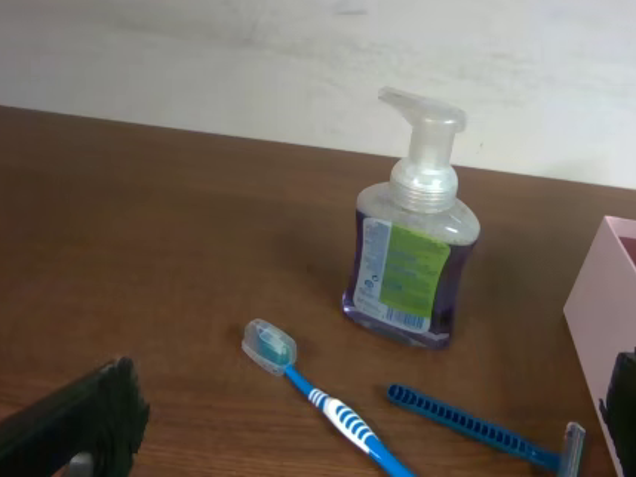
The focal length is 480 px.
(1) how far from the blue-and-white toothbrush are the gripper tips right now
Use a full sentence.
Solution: The Euclidean distance from the gripper fingertips to the blue-and-white toothbrush is 22.1 centimeters.
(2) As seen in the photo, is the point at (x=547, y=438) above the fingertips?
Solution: No.
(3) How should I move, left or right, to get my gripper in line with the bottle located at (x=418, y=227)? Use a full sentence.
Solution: In this image, the bottle located at (x=418, y=227) sits on the gripper's right.
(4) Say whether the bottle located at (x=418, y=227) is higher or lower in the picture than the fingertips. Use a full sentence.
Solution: In the picture, the bottle located at (x=418, y=227) appears higher than the fingertips.
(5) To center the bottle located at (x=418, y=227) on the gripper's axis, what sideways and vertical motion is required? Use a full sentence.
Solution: To line the gripper up with the bottle located at (x=418, y=227) in its own frame, it should move 2.4 centimeters right and 6.5 centimeters down.
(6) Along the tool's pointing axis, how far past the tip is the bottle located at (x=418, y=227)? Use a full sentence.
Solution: Ignoring sideways offset, the bottle located at (x=418, y=227) is ahead of the fingertips along the tool axis by 18.7 centimeters.
